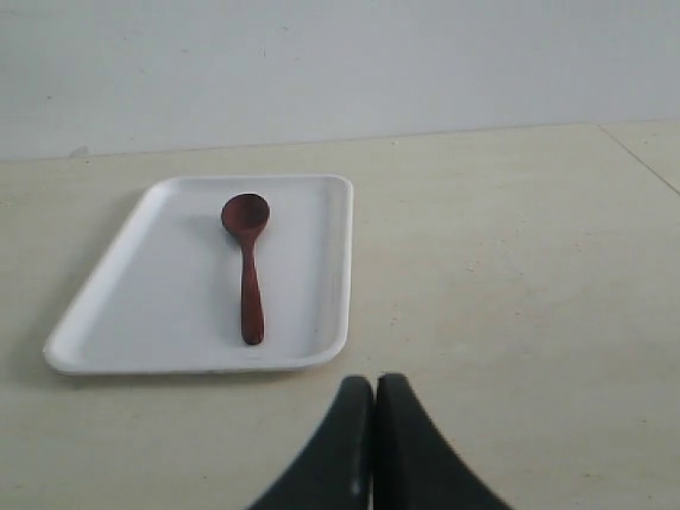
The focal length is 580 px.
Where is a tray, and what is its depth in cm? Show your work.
Pixel: (155, 308)
Opposite edges: (88, 277), (349, 272)
Span in the image = √((349 - 88)² + (277 - 272)²) = 261 px
Actual span ≈ 19.8 cm
Depth = focal length · actual span / span in the image = 580 · 19.8 / 261 = 44.0 cm
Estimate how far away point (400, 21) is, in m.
0.608
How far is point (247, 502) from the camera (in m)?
0.299
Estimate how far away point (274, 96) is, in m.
0.639
